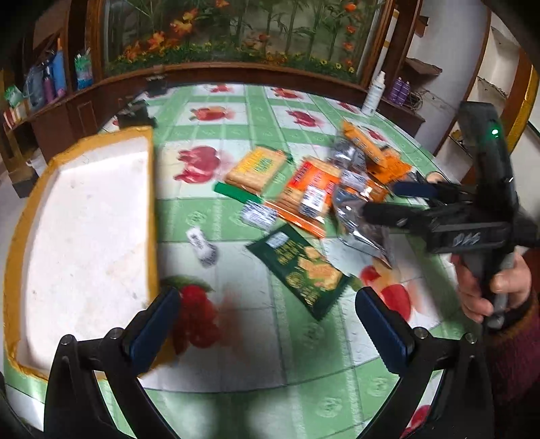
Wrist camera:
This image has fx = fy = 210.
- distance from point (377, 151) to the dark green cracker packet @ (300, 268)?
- 0.232 metres
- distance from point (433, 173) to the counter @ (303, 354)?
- 0.467 metres
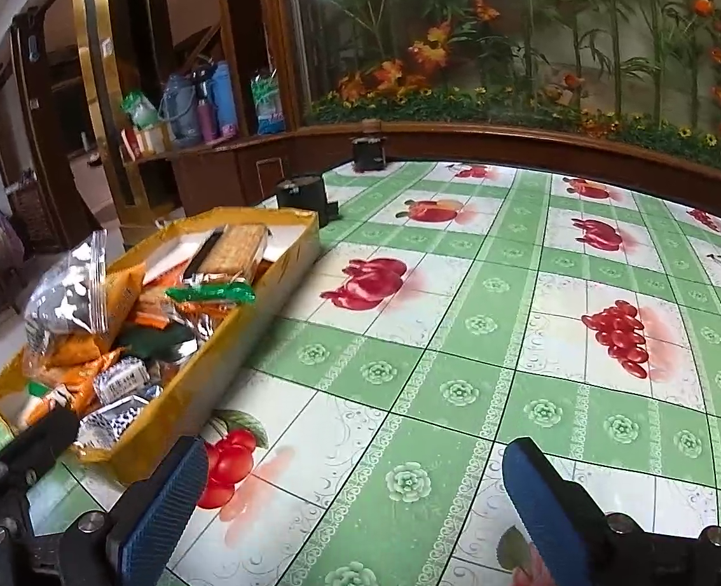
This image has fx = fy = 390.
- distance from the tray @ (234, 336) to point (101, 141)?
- 2.392 metres
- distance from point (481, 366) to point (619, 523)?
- 0.176 metres
